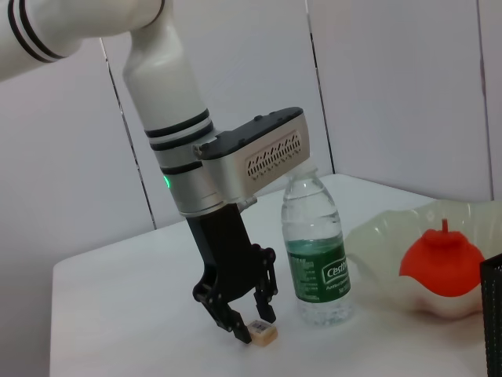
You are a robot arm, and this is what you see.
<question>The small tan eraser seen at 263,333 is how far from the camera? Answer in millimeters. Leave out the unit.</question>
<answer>477</answer>
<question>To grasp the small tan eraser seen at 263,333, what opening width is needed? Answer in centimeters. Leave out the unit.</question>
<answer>3</answer>
